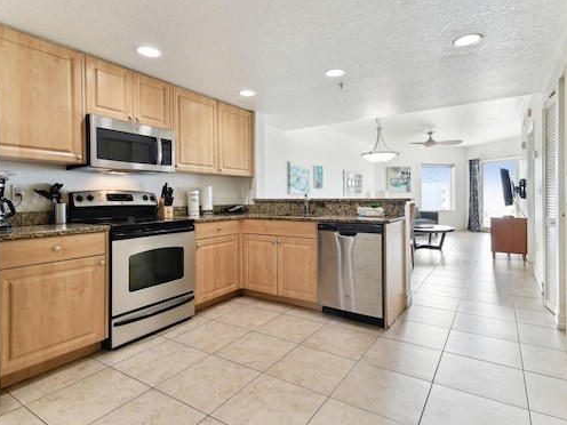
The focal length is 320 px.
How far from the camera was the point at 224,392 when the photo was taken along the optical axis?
1.85m

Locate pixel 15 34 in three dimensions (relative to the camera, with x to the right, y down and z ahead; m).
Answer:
(-1.75, -1.16, 2.08)

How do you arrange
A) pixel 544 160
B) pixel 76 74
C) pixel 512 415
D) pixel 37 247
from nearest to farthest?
pixel 512 415, pixel 37 247, pixel 76 74, pixel 544 160

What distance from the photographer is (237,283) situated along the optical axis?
3.49m

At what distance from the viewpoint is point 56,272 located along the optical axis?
6.67 feet

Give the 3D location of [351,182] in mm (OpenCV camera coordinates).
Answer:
(1618, -730, 7628)

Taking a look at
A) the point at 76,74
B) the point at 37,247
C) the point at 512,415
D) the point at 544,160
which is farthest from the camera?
the point at 544,160

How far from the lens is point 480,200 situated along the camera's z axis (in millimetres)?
8921

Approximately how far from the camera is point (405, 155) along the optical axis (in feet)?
30.3

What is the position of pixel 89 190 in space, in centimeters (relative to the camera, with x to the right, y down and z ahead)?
(-167, -20, 279)

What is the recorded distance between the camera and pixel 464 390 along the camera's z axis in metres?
1.83

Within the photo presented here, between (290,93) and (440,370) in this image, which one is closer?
(440,370)

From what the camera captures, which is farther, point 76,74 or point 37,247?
point 76,74

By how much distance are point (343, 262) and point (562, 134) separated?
6.41 feet

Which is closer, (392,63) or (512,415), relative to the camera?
(512,415)

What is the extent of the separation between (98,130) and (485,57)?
10.2 ft

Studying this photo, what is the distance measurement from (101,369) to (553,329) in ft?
11.1

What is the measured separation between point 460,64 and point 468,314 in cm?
220

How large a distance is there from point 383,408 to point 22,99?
9.47 feet

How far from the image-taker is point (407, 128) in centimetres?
647

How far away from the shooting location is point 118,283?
2.35 meters

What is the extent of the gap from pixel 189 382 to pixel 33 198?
6.00 feet

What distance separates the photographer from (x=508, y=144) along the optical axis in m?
8.20
